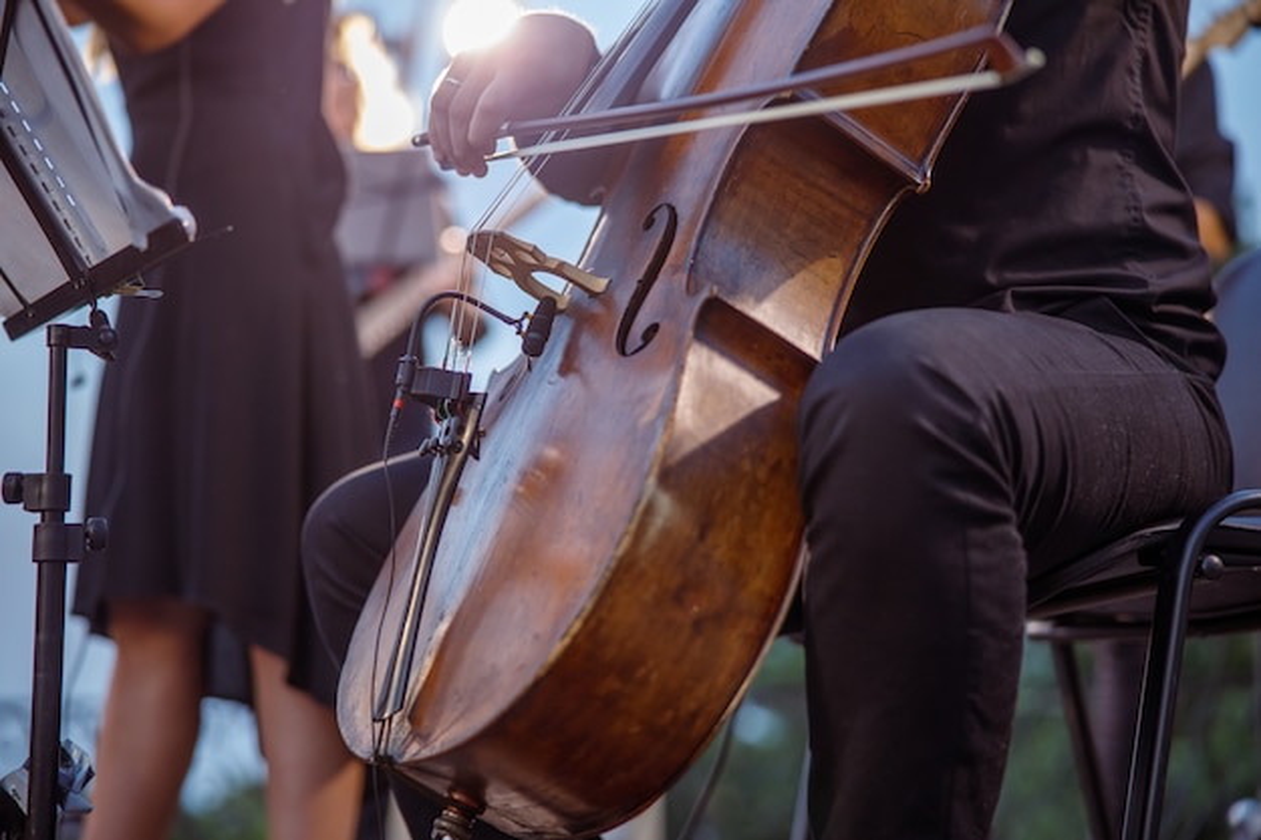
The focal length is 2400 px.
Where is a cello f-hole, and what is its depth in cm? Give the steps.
Location: (647, 281)
Endpoints: (625, 355), (667, 204)
Size in the image = √((667 - 625)² + (355 - 204)²) = 157 px
True size ≈ 13.0 cm
Distance = focal length · true size / size in the image = 2400 · 13.0 / 157 = 198.7 cm
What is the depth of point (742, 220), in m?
1.987
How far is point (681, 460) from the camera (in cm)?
182.3
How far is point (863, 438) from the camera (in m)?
1.790
